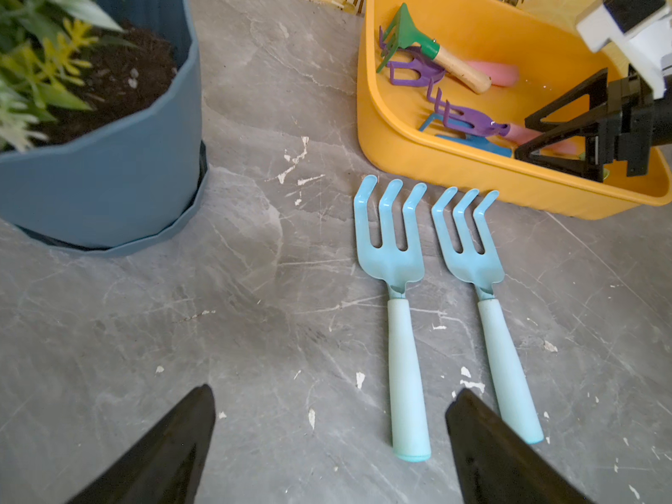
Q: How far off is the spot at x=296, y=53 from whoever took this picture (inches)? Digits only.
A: 12.6
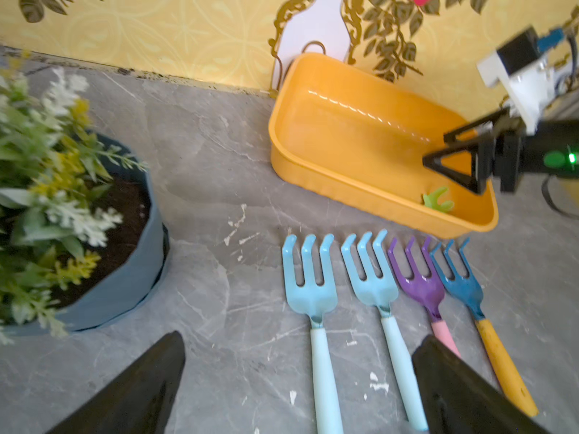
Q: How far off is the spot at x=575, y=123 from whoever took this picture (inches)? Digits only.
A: 8.1
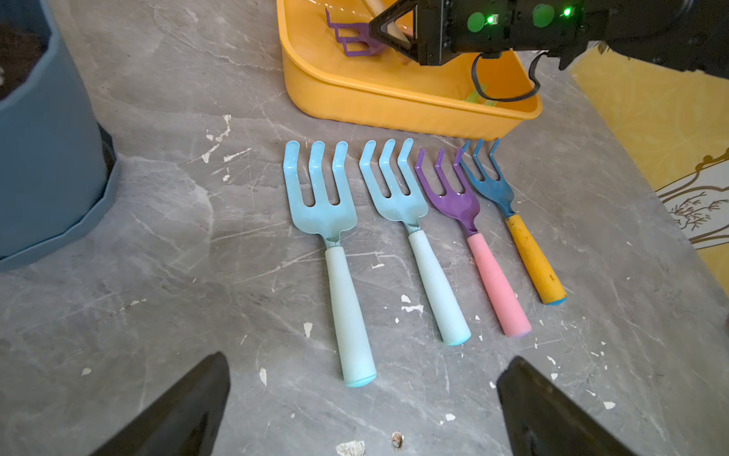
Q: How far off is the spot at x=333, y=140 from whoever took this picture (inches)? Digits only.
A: 12.8
